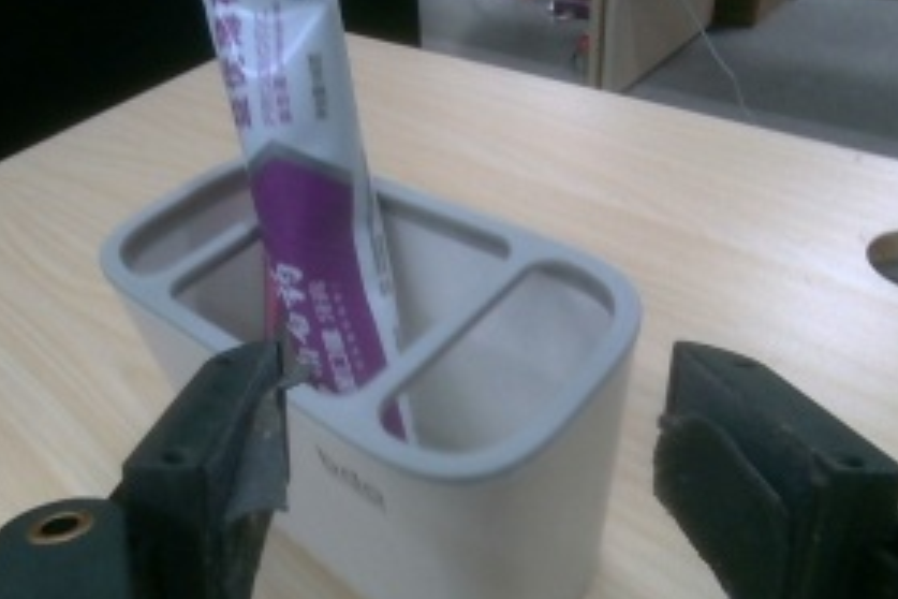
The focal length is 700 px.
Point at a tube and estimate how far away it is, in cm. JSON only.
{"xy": [300, 198], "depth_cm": 18.9}
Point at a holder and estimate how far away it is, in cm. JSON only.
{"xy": [439, 487], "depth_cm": 13.8}
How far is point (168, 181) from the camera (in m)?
0.458
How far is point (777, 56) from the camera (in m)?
1.881
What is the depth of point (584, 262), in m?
0.174
